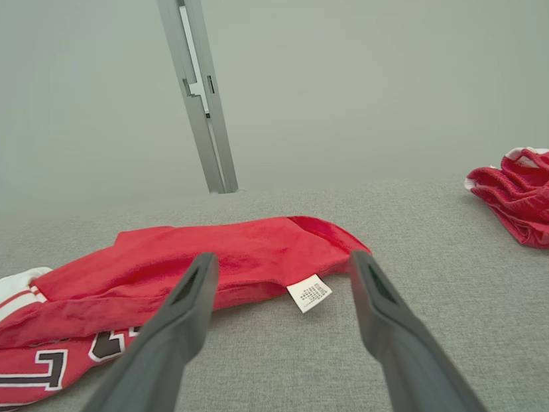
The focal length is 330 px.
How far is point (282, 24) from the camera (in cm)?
62.9
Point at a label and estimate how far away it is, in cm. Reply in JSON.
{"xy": [308, 294], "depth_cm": 24.7}
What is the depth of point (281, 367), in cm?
21.8
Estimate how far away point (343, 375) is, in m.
0.208
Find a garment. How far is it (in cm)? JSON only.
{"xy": [146, 263], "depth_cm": 24.5}
